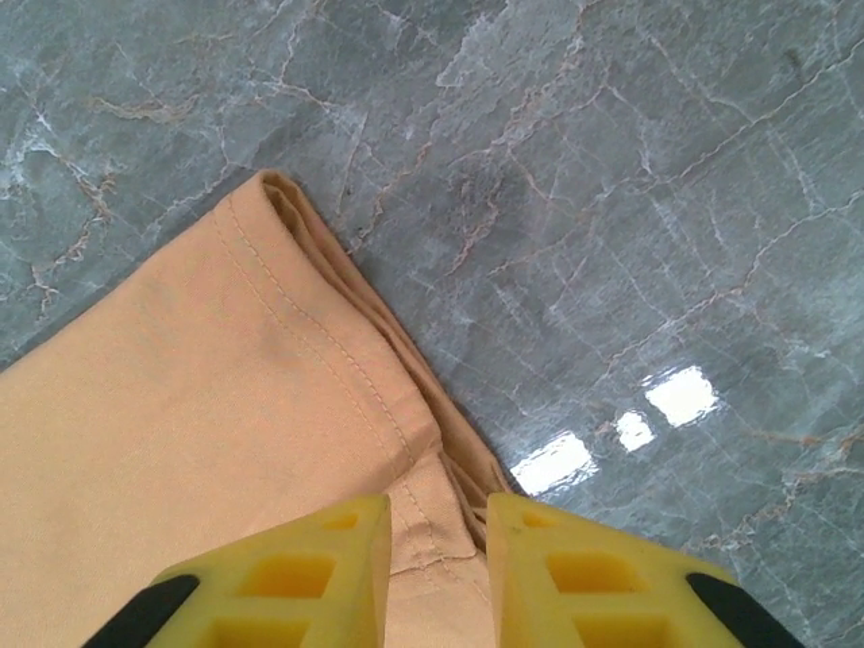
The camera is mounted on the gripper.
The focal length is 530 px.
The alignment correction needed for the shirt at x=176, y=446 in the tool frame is 8 cm left and 3 cm down.
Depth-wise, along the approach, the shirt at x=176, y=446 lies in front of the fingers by 6 cm.
